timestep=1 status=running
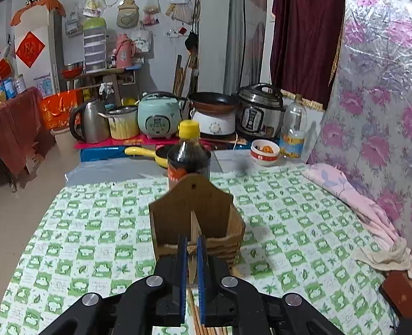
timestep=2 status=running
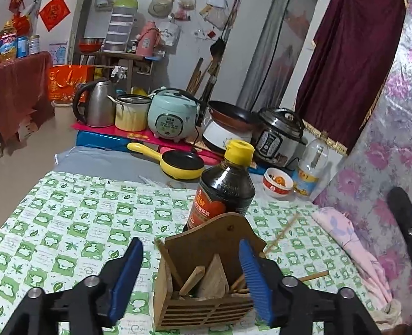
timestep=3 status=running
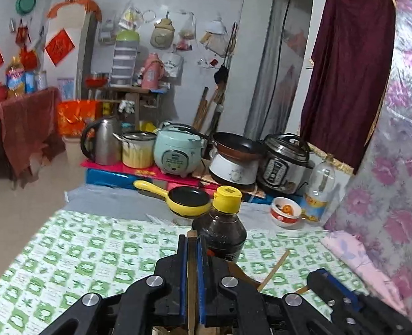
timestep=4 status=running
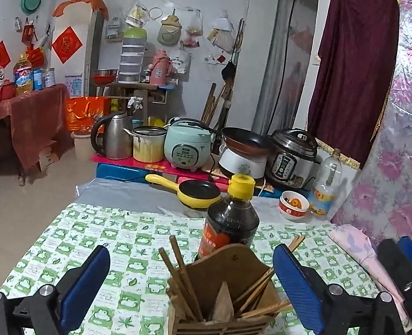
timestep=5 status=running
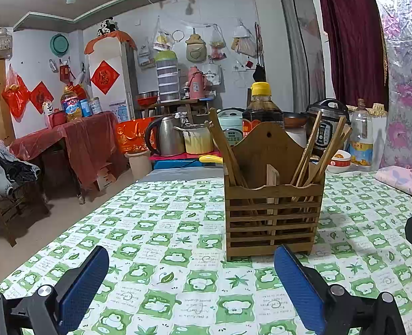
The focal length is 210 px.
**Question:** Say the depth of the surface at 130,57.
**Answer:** 220.9 cm

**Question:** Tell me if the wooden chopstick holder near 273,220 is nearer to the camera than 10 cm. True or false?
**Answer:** False

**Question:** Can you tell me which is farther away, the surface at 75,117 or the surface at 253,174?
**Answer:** The surface at 75,117

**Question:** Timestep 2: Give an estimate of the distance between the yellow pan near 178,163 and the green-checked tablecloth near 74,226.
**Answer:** 38.4 cm

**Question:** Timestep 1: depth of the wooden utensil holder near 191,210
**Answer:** 33.1 cm

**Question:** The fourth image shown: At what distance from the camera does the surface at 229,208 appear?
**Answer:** 25.6 cm

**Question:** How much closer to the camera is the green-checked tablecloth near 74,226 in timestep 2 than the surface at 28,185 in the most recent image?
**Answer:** 107.5 cm

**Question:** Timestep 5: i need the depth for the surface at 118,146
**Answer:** 207.0 cm

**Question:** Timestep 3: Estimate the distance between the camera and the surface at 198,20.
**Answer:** 184.1 cm

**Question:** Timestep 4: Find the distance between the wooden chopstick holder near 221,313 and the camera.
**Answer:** 21.4 cm

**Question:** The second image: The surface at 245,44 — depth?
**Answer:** 184.4 cm

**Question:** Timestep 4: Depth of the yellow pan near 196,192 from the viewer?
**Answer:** 68.5 cm

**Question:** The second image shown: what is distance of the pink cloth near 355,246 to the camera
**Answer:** 49.9 cm

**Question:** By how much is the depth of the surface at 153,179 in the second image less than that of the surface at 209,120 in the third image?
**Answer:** 168.9 cm

